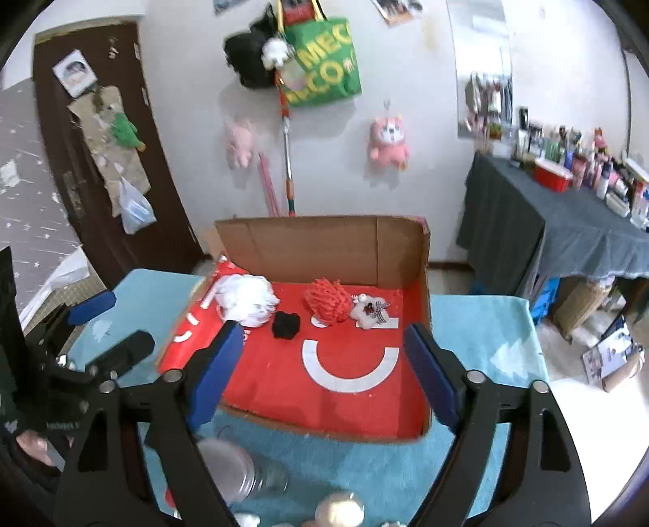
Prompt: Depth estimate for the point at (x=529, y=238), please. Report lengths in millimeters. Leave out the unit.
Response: 527

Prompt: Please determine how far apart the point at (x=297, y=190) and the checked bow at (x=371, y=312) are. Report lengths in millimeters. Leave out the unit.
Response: 1092

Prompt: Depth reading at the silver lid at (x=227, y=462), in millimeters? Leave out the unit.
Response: 132

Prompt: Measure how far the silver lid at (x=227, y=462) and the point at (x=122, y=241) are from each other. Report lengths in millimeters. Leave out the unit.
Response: 1486

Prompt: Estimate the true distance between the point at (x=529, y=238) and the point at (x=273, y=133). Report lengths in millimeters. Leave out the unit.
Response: 1202

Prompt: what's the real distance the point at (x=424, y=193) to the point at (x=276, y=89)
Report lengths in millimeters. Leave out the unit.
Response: 908

